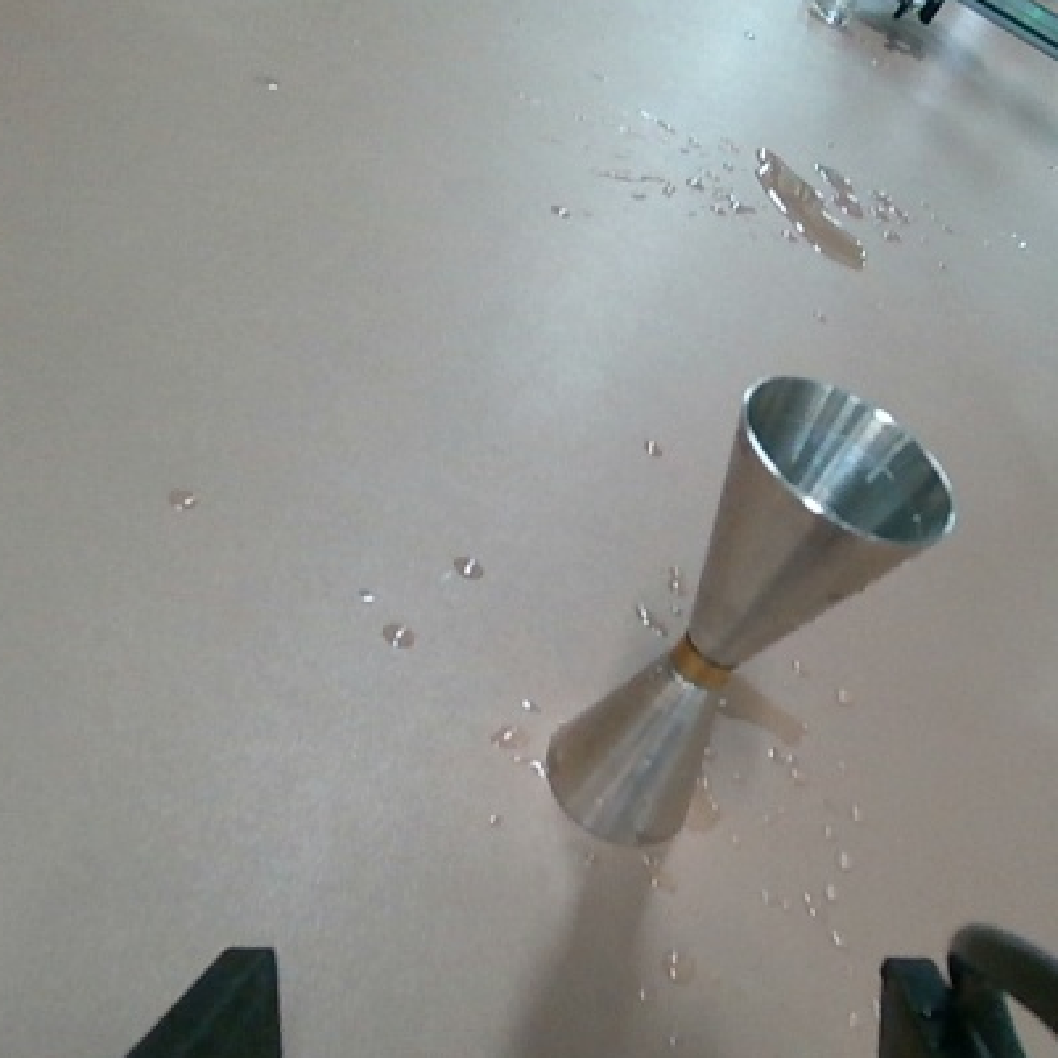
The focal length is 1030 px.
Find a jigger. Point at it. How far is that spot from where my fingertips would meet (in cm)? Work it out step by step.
Where the fingertips would meet: at (579, 1007), depth ~ 16.4 cm
Jigger: at (821, 523), depth ~ 18.6 cm
Ahead = object depth - fingertip depth = 18.6 - 16.4 = 2.2 cm
Right of the fingertips ~ 4.3 cm
Down from the fingertips ~ -8.0 cm
Distance = sqrt(ahead**2 + right**2 + down**2) = sqrt(2.2**2 + 4.3**2 + (-8.0)**2) = 9.3 cm
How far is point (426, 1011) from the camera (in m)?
0.215
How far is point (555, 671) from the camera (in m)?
0.295
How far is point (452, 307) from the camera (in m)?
0.400
